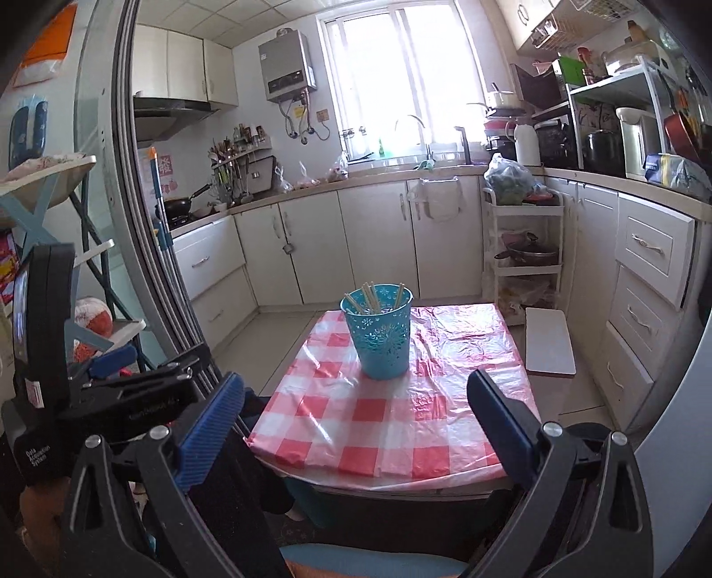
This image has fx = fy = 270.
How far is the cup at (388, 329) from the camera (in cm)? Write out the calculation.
Physical span ≈ 11.0 cm
Opposite edges: (353, 342), (409, 322)
Span in the image = sqrt((409 - 353)^2 + (342 - 322)^2) = 59 px
Depth = focal length * physical span / span in the image = 270 * 11.0 / 59 = 50.3 cm
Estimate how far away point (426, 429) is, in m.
0.40
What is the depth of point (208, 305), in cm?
139.1
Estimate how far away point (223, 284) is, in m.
1.52
